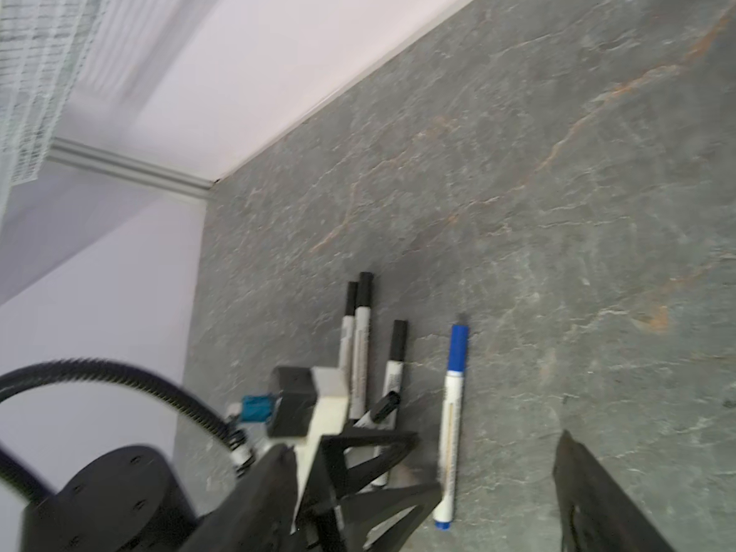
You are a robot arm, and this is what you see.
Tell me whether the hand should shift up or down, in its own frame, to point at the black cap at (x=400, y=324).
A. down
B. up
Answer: A
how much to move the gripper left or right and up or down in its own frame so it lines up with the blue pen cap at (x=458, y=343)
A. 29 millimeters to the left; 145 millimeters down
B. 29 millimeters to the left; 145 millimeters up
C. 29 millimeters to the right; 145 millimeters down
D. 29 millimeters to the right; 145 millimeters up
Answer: C
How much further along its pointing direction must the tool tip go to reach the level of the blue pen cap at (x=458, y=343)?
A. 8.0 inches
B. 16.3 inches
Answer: A
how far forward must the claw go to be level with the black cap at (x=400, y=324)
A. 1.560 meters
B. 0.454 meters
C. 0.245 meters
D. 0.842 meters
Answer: C
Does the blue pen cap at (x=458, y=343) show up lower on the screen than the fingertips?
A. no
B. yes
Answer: A
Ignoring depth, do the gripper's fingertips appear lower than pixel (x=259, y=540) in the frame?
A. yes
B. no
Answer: B
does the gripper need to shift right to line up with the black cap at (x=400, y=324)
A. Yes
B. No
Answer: B
